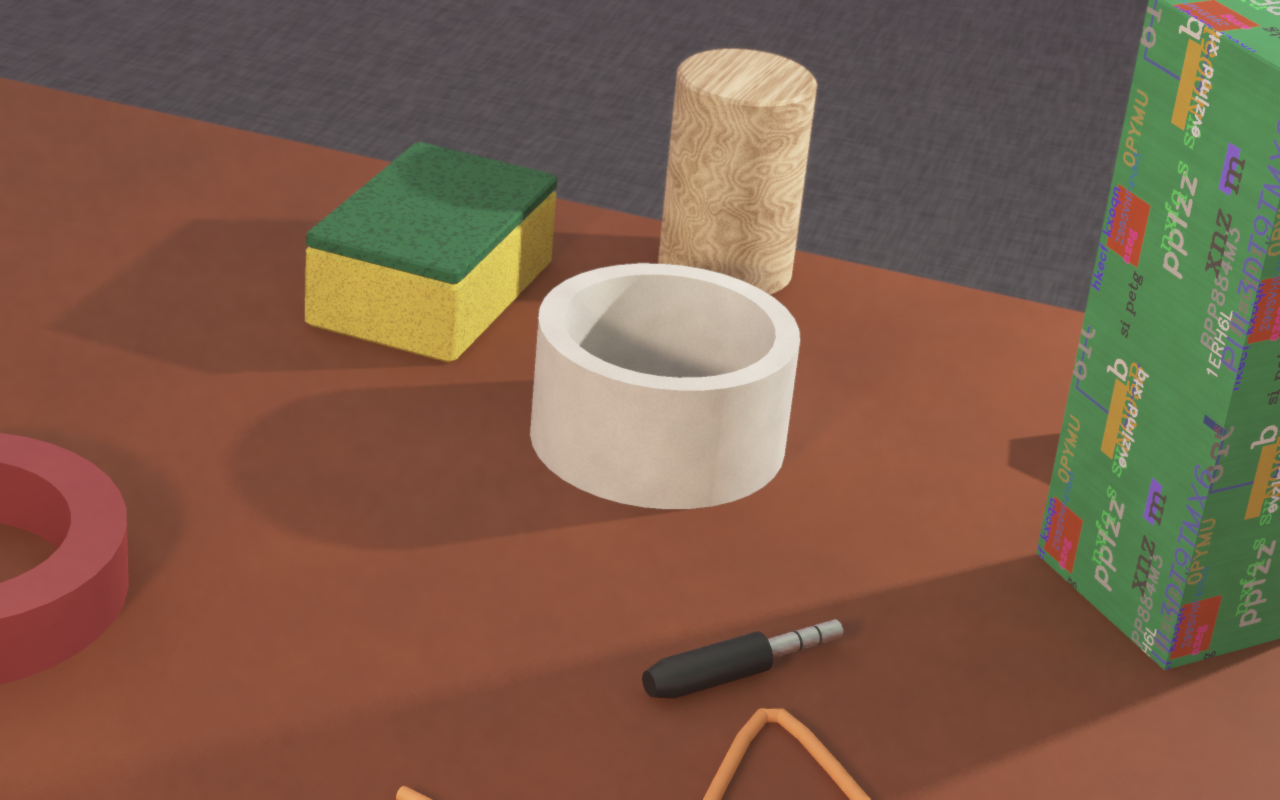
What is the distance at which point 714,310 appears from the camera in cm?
88.1

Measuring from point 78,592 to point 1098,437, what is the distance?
0.329 meters

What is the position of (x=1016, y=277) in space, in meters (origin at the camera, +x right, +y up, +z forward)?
(0.379, 0.123, 2.398)

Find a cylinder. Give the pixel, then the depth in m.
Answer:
[737,165], 0.937 m

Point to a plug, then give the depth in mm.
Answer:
(730,660), 739 mm

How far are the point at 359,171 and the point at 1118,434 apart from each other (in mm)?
404

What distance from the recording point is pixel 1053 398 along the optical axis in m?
0.922

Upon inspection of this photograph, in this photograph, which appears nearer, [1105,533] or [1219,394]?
[1219,394]

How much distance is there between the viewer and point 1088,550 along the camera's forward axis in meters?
0.797

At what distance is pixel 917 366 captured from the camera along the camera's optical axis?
3.066 feet

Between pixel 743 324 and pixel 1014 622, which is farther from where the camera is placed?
pixel 743 324

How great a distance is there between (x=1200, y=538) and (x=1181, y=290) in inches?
3.11

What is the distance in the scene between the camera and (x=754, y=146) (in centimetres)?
93.3

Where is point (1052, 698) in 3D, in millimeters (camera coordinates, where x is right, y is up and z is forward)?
(131, -94, 754)

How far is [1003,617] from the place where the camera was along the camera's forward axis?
791 mm

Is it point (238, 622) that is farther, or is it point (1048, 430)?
point (1048, 430)

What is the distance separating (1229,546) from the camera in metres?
0.755

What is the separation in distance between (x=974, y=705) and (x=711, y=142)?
0.283 meters

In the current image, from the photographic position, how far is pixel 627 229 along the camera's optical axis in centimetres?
101.7
